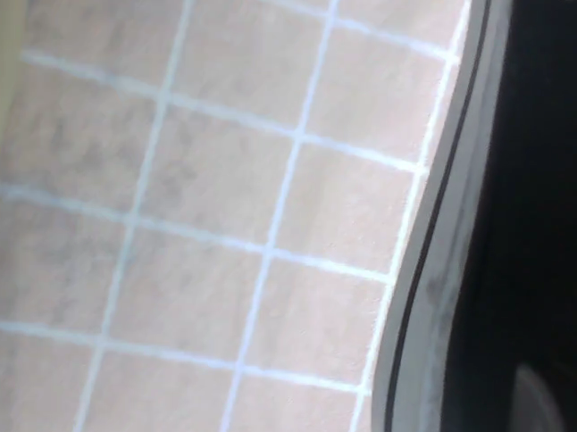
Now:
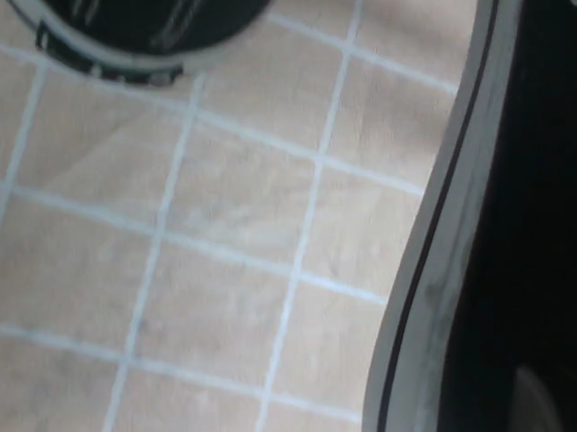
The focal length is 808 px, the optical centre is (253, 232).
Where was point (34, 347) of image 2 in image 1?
out of view
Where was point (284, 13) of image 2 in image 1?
out of view
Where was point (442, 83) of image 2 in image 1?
out of view
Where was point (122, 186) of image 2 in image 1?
out of view
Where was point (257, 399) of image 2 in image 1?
[314, 29]
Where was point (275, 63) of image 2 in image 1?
out of view
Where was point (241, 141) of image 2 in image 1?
out of view
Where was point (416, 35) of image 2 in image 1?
out of view
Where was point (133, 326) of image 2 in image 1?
out of view
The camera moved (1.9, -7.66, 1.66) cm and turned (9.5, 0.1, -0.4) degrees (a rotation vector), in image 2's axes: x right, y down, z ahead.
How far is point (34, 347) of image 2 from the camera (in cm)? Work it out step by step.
Same point in image 1: out of view, so can't triangulate
Estimated depth ≈ 24.4 cm
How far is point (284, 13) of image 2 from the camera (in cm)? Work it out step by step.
Same point in image 1: out of view, so can't triangulate
Estimated depth ≈ 27.8 cm
